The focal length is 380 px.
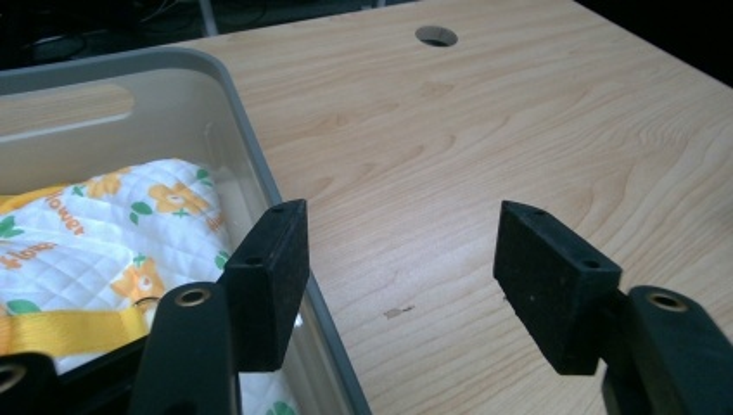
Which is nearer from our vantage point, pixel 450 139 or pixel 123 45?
pixel 450 139

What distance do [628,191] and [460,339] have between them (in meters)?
0.200

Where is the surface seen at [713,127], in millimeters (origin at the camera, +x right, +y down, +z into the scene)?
(340, -79, 366)

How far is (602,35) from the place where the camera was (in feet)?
1.531

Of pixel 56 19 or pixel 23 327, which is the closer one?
pixel 23 327

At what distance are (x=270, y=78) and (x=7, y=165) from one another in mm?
206

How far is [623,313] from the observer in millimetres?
66

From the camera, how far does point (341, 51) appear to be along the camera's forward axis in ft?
1.291

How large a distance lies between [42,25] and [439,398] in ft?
6.425

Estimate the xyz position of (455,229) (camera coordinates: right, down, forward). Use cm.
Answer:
(6.2, 1.5, 26.5)

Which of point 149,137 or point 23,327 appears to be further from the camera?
point 149,137

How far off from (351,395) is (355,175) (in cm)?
19.4

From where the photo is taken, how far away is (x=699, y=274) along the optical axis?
0.845 feet

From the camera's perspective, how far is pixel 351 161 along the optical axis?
0.298m

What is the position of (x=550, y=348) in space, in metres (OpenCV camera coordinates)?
(0.039, 0.030, 0.078)

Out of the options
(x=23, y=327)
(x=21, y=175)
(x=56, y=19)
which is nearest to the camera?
(x=23, y=327)

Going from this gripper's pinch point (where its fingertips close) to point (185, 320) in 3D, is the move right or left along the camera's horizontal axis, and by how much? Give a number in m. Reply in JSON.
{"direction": "left", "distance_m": 0.039}

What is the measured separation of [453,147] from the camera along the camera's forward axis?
31.7cm

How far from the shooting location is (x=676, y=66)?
0.434 meters

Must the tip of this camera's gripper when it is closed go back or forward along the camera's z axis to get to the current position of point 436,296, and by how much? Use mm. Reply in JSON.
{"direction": "forward", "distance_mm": 119}

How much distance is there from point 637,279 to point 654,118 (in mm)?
206

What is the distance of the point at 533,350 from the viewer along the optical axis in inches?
8.52

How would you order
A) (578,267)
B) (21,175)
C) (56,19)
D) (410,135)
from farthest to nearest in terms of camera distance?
1. (56,19)
2. (410,135)
3. (21,175)
4. (578,267)

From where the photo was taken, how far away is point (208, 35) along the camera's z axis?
4.671 feet

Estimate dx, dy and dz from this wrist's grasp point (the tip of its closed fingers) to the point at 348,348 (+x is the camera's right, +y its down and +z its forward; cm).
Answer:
(-2.0, 7.1, 9.6)

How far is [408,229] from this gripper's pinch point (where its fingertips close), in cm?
15.0

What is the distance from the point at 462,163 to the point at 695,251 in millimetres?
178
